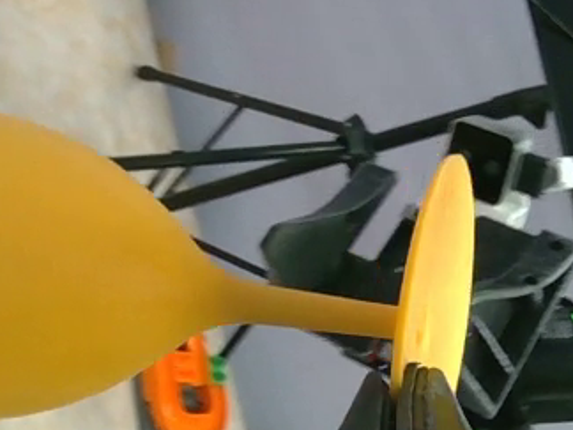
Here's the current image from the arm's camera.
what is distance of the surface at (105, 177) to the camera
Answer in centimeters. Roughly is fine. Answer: about 19 cm
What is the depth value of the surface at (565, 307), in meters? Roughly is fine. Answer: about 0.44 m
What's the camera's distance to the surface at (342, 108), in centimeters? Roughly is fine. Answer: about 98 cm
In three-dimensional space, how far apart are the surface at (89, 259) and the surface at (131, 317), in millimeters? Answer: about 16 mm
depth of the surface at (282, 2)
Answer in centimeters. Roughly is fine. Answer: about 101 cm
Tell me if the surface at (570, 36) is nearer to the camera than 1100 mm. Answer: yes
